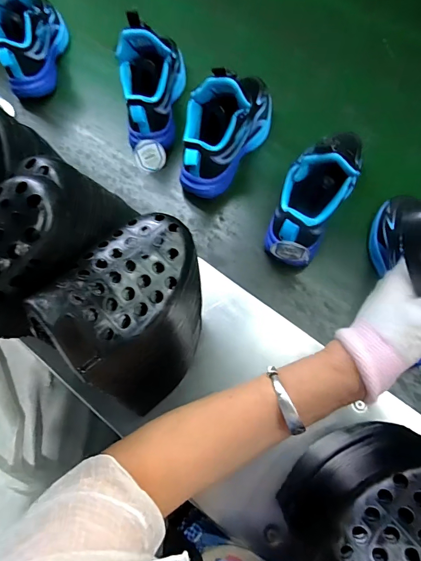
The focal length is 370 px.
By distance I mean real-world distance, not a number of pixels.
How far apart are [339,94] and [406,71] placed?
12.3 cm

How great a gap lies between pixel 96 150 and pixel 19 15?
25.1 centimetres

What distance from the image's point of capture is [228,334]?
0.485m

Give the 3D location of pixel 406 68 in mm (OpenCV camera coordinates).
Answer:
(353, -383, 672)

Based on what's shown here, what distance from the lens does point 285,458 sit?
0.439 meters

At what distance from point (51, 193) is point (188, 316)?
0.191m

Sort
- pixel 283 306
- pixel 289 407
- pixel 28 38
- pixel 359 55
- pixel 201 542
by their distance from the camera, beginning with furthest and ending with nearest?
pixel 359 55, pixel 28 38, pixel 283 306, pixel 201 542, pixel 289 407

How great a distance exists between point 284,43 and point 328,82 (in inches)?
4.75

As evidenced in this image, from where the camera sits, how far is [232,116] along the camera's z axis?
51.9 cm

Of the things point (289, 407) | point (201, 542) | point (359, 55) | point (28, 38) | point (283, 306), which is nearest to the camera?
point (289, 407)

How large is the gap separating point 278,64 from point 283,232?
0.425 meters

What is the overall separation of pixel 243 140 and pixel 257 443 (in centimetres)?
43.0

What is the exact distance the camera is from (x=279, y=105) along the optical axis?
2.209 ft

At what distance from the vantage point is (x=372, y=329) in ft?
0.889

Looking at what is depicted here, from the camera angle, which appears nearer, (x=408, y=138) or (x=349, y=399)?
(x=349, y=399)

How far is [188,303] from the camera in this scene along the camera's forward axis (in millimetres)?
397

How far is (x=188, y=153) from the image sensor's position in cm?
49.2

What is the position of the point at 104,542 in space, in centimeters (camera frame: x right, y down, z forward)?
(-6.2, 15.4, 22.0)

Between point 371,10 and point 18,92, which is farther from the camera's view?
point 371,10

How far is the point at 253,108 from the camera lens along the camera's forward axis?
0.578 metres

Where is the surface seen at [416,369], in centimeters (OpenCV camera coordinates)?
(26.6, 11.5, 48.3)

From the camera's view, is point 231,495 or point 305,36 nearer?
point 231,495

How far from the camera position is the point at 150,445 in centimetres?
28.3
